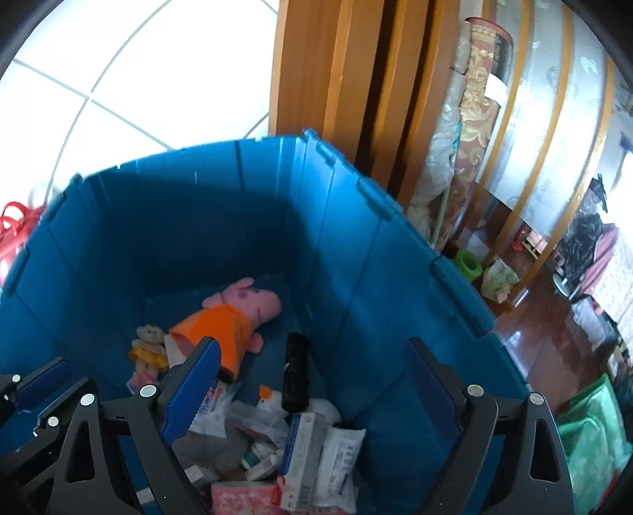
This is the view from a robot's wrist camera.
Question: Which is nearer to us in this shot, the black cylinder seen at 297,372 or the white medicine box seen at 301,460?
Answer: the white medicine box

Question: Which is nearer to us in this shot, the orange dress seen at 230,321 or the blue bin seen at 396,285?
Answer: the blue bin

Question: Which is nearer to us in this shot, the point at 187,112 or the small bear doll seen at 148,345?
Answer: the small bear doll seen at 148,345

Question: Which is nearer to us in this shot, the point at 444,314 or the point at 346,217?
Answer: the point at 444,314

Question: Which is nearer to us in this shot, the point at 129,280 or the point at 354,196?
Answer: the point at 354,196

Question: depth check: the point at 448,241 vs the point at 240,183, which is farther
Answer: the point at 448,241

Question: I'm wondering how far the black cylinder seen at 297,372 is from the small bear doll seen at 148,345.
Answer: 259 millimetres

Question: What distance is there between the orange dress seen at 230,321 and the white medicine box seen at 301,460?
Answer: 223 millimetres

